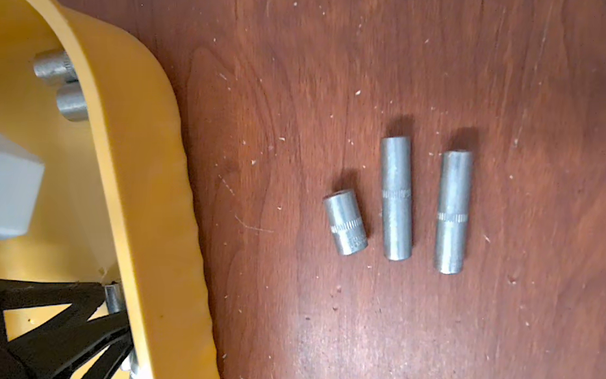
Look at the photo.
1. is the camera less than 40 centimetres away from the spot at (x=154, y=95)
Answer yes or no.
yes
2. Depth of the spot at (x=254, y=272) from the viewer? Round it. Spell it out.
twenty-one centimetres
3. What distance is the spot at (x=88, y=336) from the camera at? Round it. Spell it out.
nineteen centimetres
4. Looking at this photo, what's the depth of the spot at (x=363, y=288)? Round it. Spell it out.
nineteen centimetres
